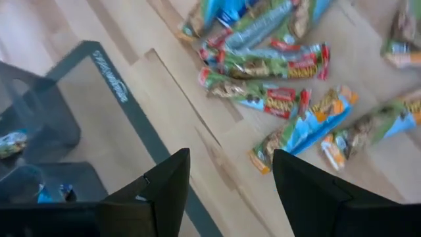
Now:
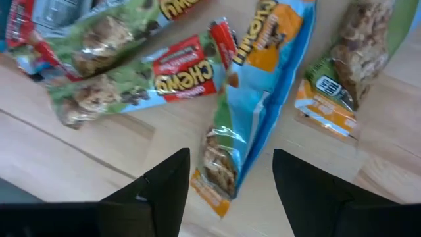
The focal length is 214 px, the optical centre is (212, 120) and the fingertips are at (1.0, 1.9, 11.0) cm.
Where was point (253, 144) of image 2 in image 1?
[292, 151]
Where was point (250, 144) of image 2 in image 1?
[292, 150]
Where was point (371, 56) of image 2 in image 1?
[364, 139]
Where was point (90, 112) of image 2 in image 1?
[226, 93]
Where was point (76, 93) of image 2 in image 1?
[226, 81]
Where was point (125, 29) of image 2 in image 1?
[267, 69]
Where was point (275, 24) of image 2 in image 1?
[332, 105]
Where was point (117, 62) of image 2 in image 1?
[247, 78]
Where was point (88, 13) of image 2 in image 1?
[251, 52]
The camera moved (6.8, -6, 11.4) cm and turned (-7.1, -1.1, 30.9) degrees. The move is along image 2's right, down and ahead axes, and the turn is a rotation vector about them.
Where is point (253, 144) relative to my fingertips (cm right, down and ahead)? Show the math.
Same point in image 1: (292, 151)
Lens distortion: small
With the camera's turn undone = (292, 151) rotated by (7.1, 1.1, -30.9) degrees = (294, 79)
Disparity in y = 79 - 144 = -65 px
Pixels from centre = 79 - 120 = -41 px
Depth = (focal length × move down - pixels from centre × move ahead) / disparity = (214 × (-6) - (-41) × 11.4) / (-65) = (-1284 - (-467.4)) / (-65) = -816.6 / (-65) = 12.6 cm
Right of the camera = (x - centre x) × depth / focal length = (253 - 212) × 12.6 / 214 = 2.4 cm
Down from the camera = (y - centre y) × depth / focal length = (144 - 120) × 12.6 / 214 = 1.4 cm
From the fingertips = (right, down, depth) - fingertips = (2.4, 1.4, 12.6) - (1.0, 1.9, 11.0) = (1.4, -0.5, 1.6) cm
Would closing now pinch that exact spot? no
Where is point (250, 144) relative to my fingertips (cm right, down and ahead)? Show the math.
Same point in image 1: (292, 150)
Lens distortion: small
With the camera's turn undone = (292, 150) rotated by (7.1, 1.1, -30.9) degrees = (294, 78)
Disparity in y = 78 - 144 = -66 px
Pixels from centre = 78 - 120 = -42 px
Depth = (focal length × move down - pixels from centre × move ahead) / disparity = (214 × (-6) - (-42) × 11.4) / (-66) = (-1284 - (-478.8)) / (-66) = -805.2 / (-66) = 12.2 cm
Right of the camera = (x - centre x) × depth / focal length = (250 - 212) × 12.2 / 214 = 2.2 cm
Down from the camera = (y - centre y) × depth / focal length = (144 - 120) × 12.2 / 214 = 1.4 cm
From the fingertips = (right, down, depth) - fingertips = (2.2, 1.4, 12.2) - (1.0, 1.9, 11.0) = (1.2, -0.5, 1.2) cm
Would closing now pinch that exact spot? maybe
